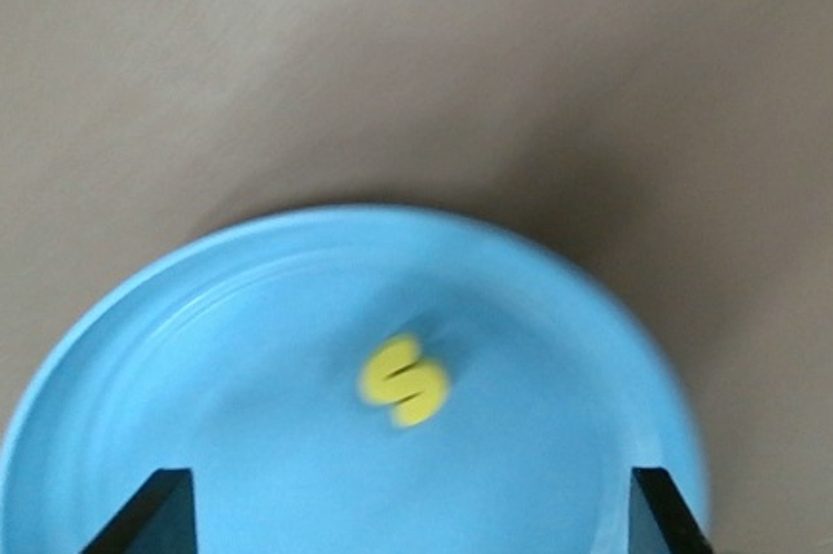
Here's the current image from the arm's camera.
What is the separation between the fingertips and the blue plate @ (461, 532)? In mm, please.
The blue plate @ (461, 532) is 73mm away.
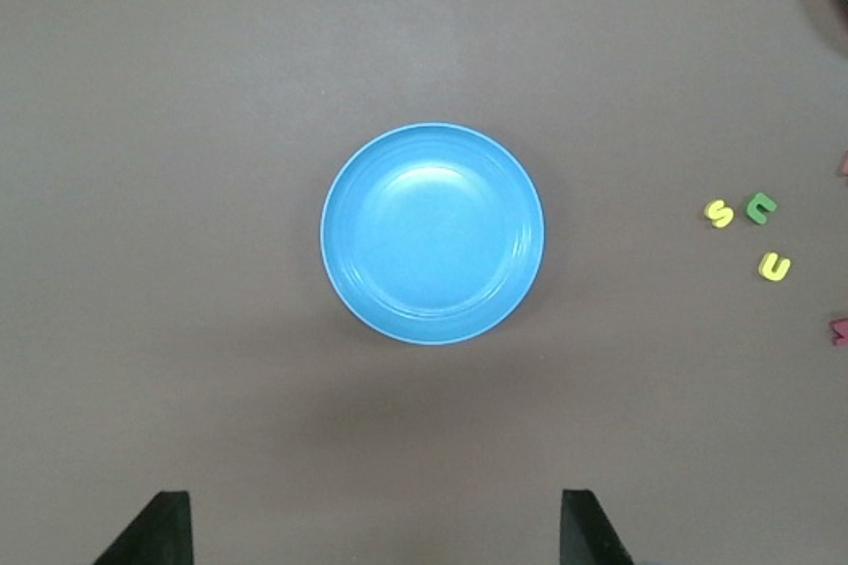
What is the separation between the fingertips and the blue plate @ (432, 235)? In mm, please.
The blue plate @ (432, 235) is 419mm away.
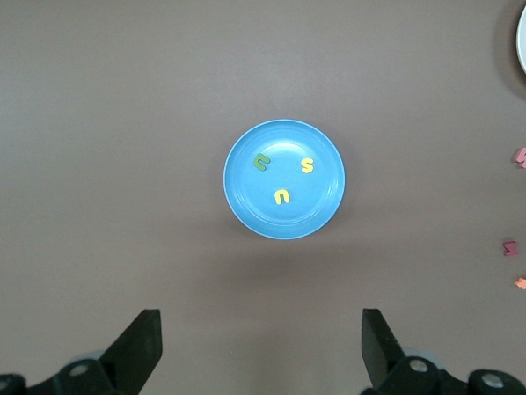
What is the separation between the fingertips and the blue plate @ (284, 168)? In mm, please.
The blue plate @ (284, 168) is 416mm away.
